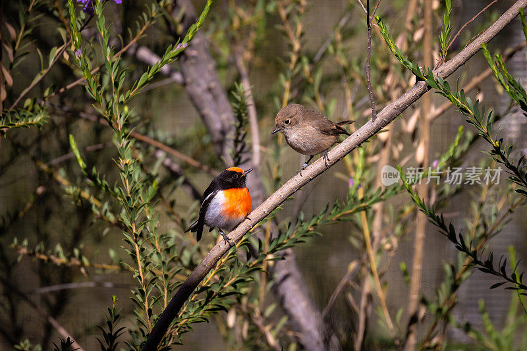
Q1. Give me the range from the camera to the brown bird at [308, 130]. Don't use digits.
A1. eight hundred nineteen millimetres

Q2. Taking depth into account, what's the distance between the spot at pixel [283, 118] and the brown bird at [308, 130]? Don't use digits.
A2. forty-two millimetres

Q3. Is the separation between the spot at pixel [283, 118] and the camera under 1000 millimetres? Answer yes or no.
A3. yes

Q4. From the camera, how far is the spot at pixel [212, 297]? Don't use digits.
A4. eight hundred one millimetres

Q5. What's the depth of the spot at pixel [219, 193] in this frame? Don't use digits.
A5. eight hundred seventy millimetres

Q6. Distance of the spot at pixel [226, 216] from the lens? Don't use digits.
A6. eight hundred fifty-one millimetres

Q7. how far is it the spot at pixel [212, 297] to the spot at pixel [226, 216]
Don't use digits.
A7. one hundred thirteen millimetres

